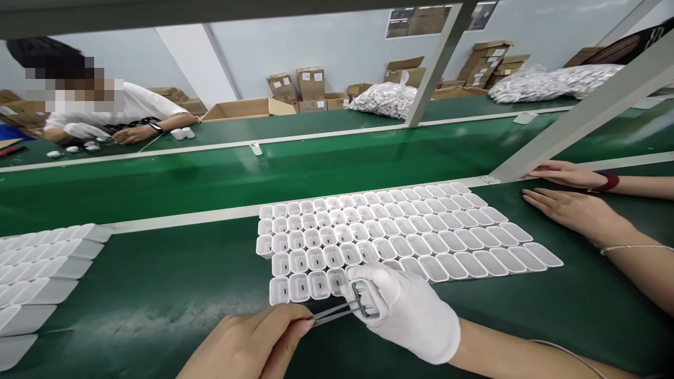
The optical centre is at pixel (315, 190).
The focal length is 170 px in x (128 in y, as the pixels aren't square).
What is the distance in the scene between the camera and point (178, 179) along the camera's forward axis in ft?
1.82

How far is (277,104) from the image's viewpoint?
119.0 cm

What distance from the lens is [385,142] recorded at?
2.087 ft

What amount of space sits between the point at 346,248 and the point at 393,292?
15.5 centimetres

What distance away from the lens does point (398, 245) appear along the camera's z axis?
30.7 cm

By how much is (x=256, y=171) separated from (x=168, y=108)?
779mm

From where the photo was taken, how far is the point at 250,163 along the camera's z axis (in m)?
0.60

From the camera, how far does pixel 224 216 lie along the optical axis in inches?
14.70

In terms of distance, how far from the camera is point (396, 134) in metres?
0.68

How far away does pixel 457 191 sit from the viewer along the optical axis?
1.164ft

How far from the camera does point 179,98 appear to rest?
8.949 feet

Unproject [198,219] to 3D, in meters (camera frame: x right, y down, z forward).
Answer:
(-0.265, 0.087, 0.379)

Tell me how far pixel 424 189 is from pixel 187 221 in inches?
21.18

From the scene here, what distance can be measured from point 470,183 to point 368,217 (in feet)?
1.02

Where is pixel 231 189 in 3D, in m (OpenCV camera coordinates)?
(-0.245, -0.005, 0.490)

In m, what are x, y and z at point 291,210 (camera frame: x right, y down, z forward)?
(-0.055, 0.059, 0.386)
